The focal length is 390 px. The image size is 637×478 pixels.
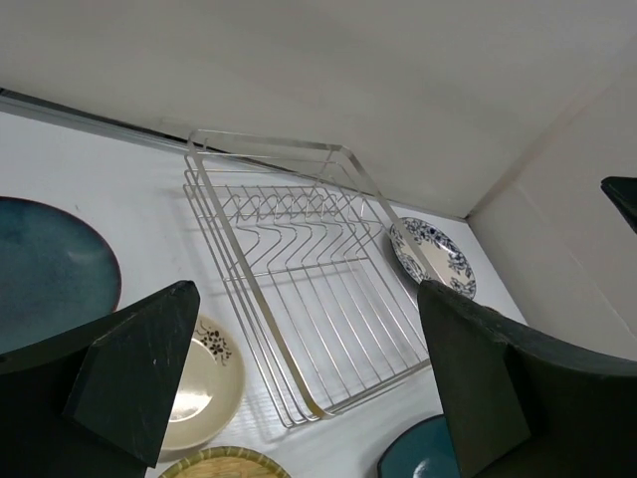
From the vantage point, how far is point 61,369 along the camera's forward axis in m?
0.072

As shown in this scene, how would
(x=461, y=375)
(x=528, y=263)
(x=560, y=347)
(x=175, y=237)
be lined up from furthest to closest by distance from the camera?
(x=528, y=263), (x=175, y=237), (x=461, y=375), (x=560, y=347)

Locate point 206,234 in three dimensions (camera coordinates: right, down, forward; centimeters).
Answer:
(-16.6, -1.5, 56.0)

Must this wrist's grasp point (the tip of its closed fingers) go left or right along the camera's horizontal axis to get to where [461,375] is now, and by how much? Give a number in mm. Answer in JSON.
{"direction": "right", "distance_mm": 44}

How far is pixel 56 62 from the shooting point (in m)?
0.518

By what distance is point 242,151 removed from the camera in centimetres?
70.4

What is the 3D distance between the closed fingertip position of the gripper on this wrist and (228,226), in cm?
33.4

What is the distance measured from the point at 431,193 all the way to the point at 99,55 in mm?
727

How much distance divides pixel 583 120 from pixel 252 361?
870 mm

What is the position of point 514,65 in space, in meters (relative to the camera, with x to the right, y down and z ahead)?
(0.358, -0.335, 0.719)

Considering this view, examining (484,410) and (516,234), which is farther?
(516,234)

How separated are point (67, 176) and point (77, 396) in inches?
20.60

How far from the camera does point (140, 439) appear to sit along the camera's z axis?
10.3 cm

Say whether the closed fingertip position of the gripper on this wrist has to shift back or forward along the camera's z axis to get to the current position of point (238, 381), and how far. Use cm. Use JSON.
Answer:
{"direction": "forward", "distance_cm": 28.9}

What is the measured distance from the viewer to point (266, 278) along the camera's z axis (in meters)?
0.567

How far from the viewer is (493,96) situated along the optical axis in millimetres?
764

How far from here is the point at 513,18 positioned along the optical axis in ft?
2.106

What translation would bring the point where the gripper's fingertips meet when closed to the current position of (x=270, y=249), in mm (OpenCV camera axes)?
(-74, -9, 456)

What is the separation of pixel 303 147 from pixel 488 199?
565 millimetres

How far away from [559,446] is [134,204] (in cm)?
55.5

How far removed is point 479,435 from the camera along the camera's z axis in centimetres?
9.4

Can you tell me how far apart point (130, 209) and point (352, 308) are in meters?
0.352

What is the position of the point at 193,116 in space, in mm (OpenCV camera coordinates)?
(-208, -209, 630)

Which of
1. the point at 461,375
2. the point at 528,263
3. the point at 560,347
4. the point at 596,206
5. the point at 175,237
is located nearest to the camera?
the point at 560,347

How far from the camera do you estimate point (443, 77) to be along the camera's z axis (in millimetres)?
699

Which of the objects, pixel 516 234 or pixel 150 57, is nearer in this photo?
pixel 150 57
